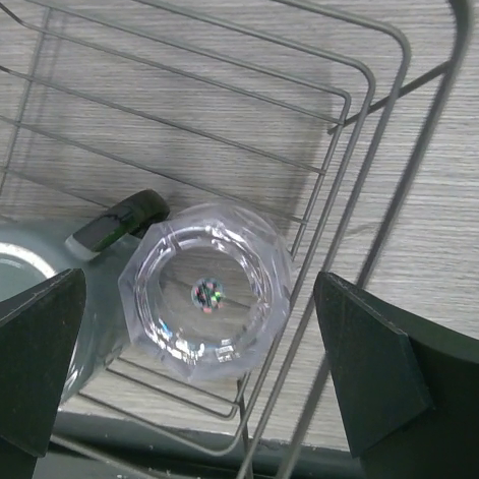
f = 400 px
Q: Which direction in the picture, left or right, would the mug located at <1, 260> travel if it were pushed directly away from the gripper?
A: left
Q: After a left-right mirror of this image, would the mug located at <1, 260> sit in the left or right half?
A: right
